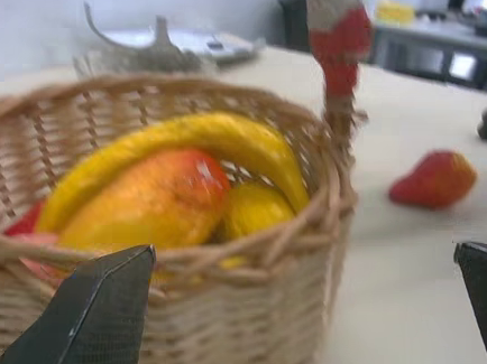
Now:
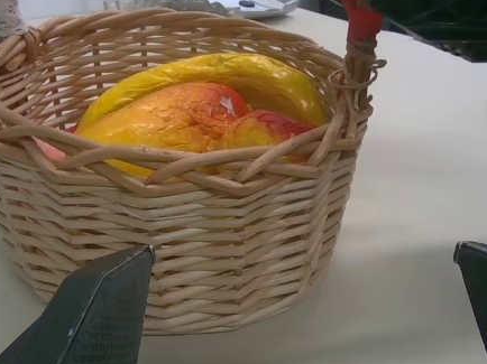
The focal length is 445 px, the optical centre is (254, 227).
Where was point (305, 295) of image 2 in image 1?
[317, 359]
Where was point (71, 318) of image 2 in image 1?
on the gripper
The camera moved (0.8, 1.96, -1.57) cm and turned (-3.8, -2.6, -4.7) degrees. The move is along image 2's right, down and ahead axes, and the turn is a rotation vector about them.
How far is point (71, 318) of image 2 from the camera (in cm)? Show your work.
Match in image 1: it moves with the camera, so can't triangulate
Depth by eye ≈ 6.5 cm
